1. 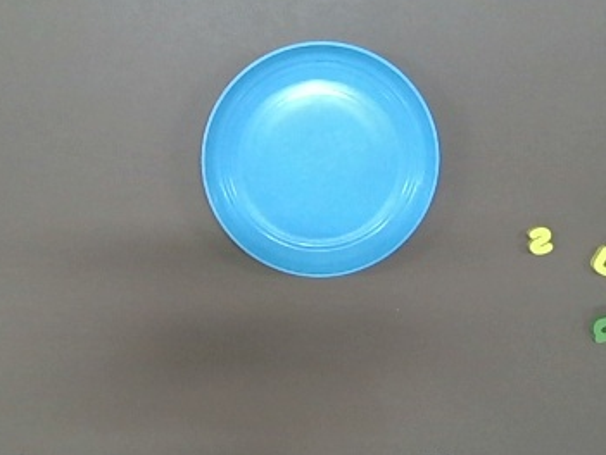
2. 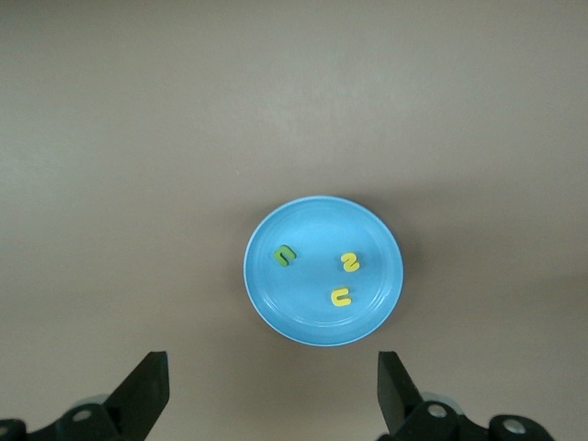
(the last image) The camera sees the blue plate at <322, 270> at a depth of 46 centimeters.
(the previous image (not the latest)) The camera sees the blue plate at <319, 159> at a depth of 58 centimeters.
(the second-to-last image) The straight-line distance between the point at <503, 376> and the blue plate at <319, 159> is 27 centimeters.
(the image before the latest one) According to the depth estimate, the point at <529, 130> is 59 centimeters from the camera.
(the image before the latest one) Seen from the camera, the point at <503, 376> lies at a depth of 63 centimeters.
